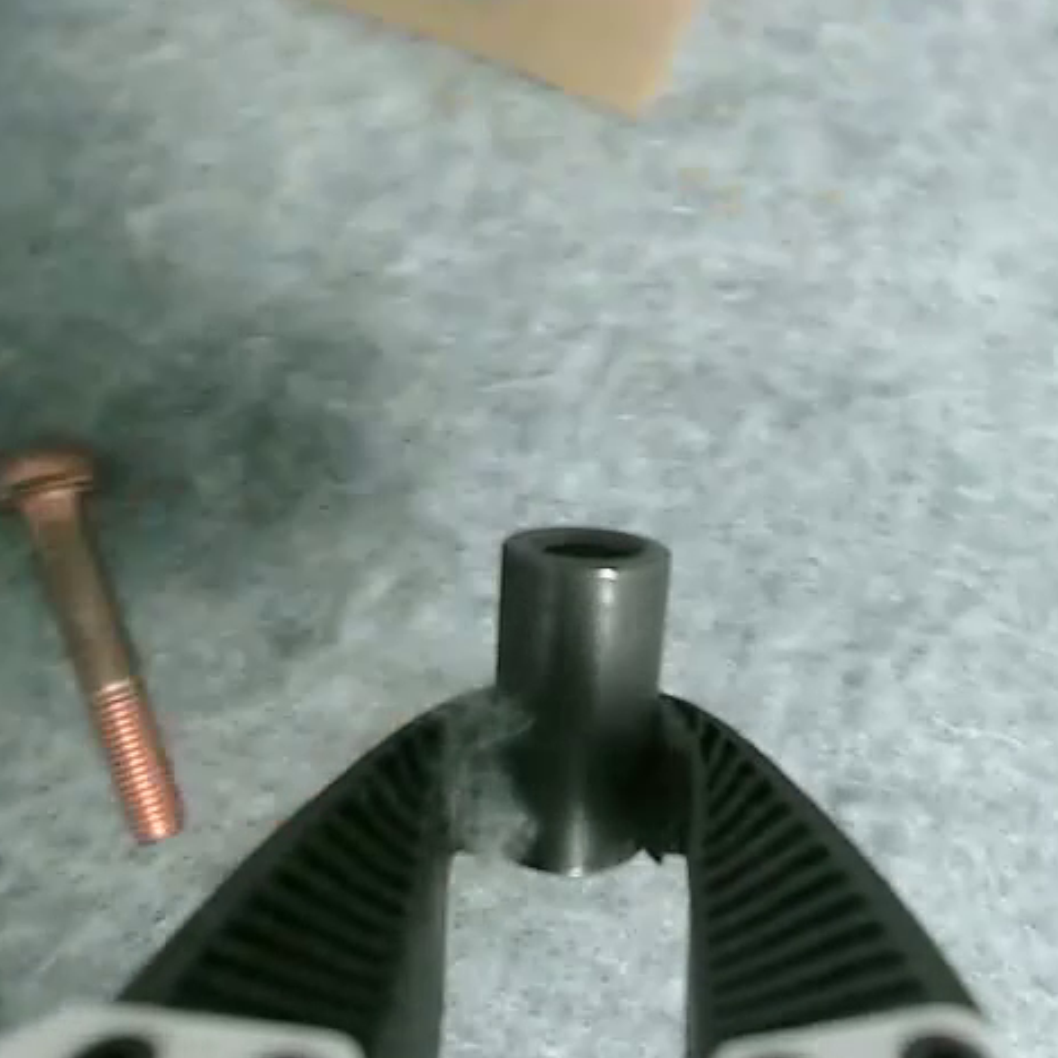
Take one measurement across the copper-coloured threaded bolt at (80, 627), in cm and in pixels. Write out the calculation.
Real span ≈ 7.3 cm
Opposite edges: (34, 451), (136, 836)
Span in pixels = √((136 - 34)² + (836 - 451)²) = 398 px
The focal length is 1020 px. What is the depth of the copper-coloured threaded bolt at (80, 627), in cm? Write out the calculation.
Depth = focal length × real span / span in pixels = 1020 × 7.3 / 398 = 18.7 cm
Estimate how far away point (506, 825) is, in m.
0.111
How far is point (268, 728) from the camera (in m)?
0.193
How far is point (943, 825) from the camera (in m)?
0.215
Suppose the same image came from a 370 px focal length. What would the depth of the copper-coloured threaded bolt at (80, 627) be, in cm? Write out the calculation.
Depth = focal length × real span / span in pixels = 370 × 7.3 / 398 = 6.8 cm
